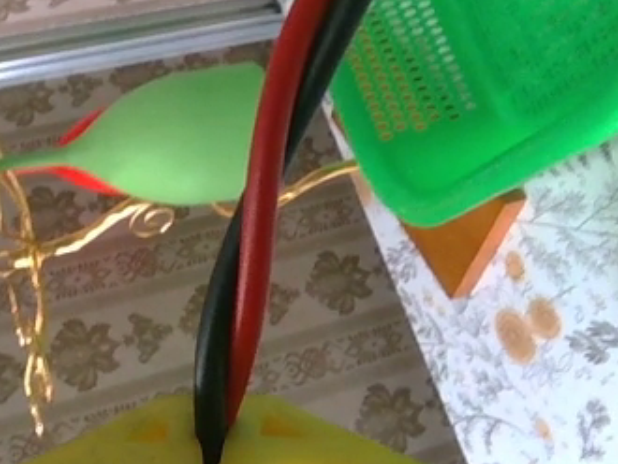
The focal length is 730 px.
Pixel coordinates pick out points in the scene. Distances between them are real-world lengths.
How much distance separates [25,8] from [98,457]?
71.9 centimetres

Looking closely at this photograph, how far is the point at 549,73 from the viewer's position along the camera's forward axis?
45.3cm

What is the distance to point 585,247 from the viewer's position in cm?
47.4

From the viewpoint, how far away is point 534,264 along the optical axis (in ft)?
1.712

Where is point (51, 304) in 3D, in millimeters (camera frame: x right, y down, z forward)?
(-248, 70, 690)

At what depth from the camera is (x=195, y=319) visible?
728 mm

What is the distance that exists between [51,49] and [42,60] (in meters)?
0.016

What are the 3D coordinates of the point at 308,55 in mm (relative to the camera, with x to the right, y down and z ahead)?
(0, -19, 79)

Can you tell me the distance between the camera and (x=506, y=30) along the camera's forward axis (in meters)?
0.474

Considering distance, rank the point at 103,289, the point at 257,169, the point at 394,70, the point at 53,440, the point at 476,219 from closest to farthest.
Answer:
1. the point at 257,169
2. the point at 394,70
3. the point at 476,219
4. the point at 53,440
5. the point at 103,289

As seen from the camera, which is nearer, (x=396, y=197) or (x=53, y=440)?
(x=396, y=197)

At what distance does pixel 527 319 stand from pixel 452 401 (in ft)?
0.513

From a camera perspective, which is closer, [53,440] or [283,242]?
[53,440]

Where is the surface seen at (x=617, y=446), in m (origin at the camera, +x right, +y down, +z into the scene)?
(0.189, 0.131, 0.501)

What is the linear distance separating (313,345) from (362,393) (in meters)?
0.066

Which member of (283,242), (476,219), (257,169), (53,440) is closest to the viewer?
(257,169)

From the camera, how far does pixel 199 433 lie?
82 millimetres

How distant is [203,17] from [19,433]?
1.553 ft

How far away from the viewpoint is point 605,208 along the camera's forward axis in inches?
17.67

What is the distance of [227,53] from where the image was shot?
0.832 meters

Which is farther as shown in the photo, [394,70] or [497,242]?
[497,242]

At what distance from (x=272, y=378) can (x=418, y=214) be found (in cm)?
34.0

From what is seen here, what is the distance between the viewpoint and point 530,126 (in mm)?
475
